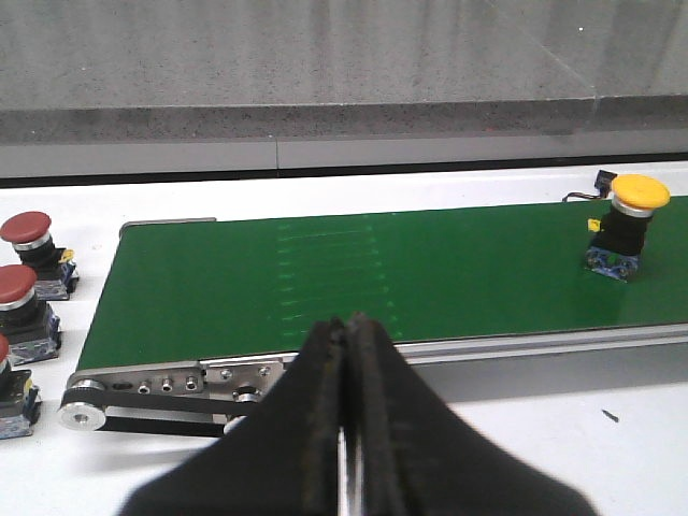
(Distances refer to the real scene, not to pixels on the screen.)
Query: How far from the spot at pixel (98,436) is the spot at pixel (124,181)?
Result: Just about 13.2 inches.
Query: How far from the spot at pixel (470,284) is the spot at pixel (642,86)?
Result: Just about 16.5 inches.
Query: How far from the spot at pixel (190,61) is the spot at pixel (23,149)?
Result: Just about 8.6 inches.
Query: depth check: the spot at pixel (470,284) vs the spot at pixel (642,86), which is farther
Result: The spot at pixel (642,86) is more distant.
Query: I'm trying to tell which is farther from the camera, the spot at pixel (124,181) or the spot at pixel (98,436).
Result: The spot at pixel (124,181) is the more distant one.
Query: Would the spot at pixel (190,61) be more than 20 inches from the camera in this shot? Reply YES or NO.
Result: YES.
